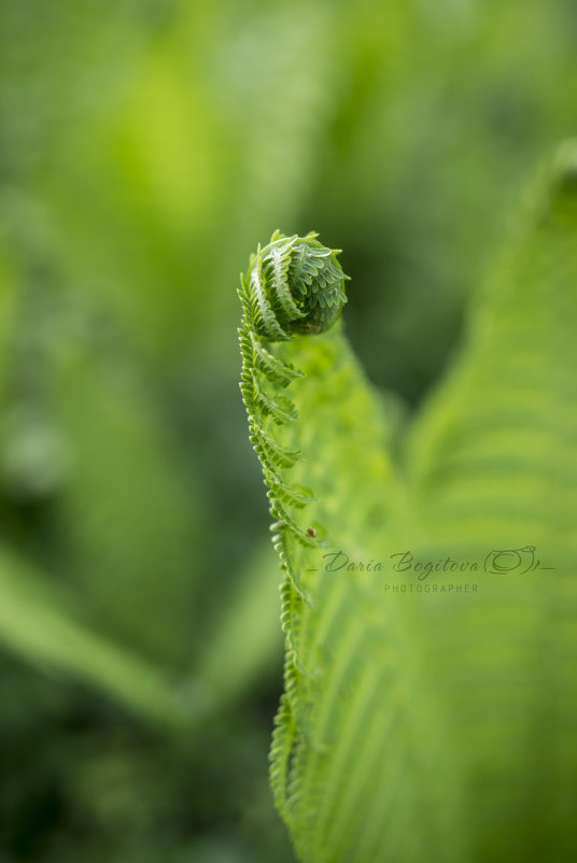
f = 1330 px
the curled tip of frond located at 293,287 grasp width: 2.5 cm.
